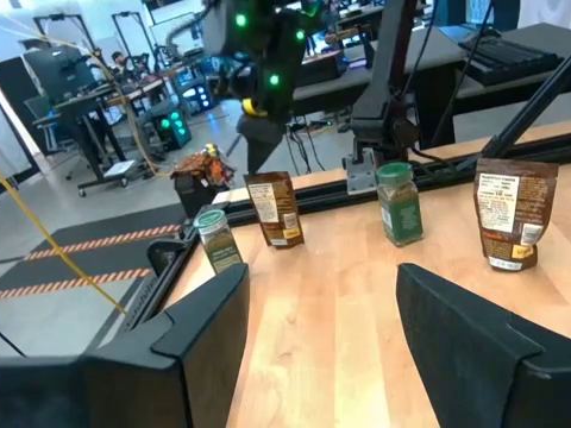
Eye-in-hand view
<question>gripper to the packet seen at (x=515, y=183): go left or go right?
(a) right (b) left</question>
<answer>a</answer>
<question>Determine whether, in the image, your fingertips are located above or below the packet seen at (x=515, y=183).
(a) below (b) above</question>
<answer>a</answer>
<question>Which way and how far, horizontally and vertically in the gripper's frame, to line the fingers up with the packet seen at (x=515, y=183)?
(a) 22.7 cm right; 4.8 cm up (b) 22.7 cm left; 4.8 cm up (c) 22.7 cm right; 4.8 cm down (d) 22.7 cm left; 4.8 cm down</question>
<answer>c</answer>
